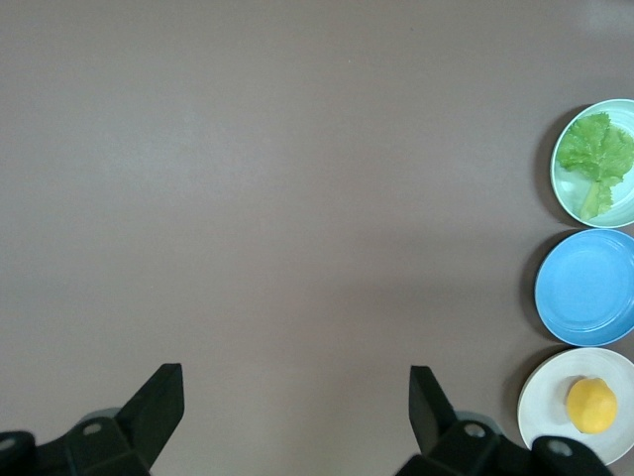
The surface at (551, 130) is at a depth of 24.1 in.
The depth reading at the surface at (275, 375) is 25.5 in.
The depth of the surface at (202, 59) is 22.8 in.
